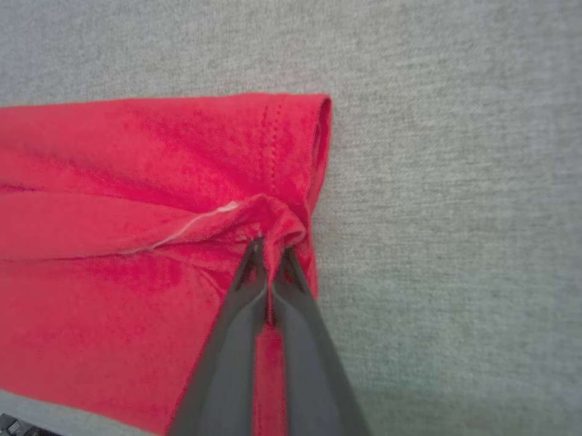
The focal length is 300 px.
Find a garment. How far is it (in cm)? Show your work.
Location: (92, 205)
Opposite edges: (99, 102), (99, 413)
Size in pixels = 413 − 102 = 311 px
Actual size ≈ 13.3 cm
Depth = focal length × actual size / size in pixels = 300 × 13.3 / 311 = 12.8 cm
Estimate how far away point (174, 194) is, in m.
0.11
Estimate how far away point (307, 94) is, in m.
0.09
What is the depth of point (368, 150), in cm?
9.6
